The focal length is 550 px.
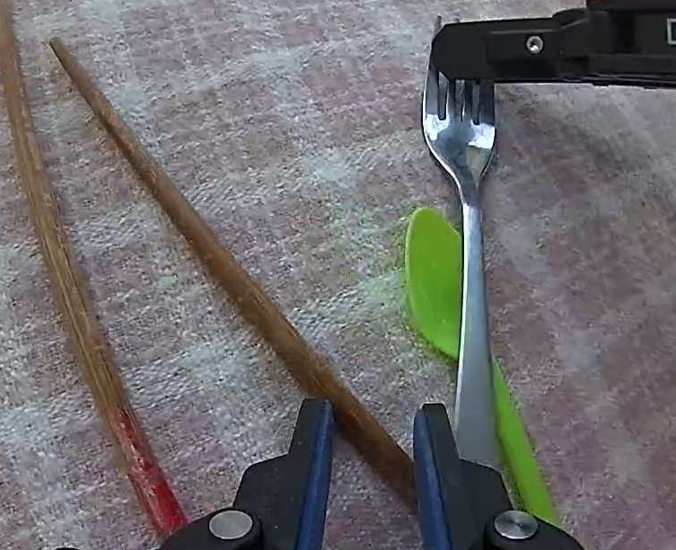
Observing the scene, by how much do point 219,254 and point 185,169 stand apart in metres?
0.03

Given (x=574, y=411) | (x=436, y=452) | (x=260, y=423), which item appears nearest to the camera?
(x=436, y=452)

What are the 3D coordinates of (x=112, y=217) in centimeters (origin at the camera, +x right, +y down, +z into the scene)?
(-5.7, -1.5, 13.1)

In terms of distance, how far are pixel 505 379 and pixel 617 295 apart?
2.24 inches

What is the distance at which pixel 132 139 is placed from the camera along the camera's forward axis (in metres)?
0.14

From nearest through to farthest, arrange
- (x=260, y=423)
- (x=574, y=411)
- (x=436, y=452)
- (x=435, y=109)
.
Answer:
(x=436, y=452), (x=260, y=423), (x=574, y=411), (x=435, y=109)

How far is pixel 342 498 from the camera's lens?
0.404 feet

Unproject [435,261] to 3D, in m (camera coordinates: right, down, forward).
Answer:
(0.027, -0.004, 0.152)

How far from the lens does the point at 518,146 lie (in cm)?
17.9

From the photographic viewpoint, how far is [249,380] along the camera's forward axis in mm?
127

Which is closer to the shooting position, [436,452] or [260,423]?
[436,452]

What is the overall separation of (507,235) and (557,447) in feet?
0.21

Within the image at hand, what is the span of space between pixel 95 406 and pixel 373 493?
68 millimetres

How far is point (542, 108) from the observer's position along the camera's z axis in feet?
0.62

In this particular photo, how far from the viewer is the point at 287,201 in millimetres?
146

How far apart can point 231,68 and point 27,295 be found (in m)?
0.09

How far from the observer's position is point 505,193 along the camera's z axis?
169 millimetres

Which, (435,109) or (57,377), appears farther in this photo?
(435,109)

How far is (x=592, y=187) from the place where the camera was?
183 millimetres

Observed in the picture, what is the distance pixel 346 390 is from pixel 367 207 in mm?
51

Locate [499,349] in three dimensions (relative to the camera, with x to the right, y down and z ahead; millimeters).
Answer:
(45, 21, 149)

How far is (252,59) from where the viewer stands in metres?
0.16

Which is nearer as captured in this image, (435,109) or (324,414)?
(324,414)
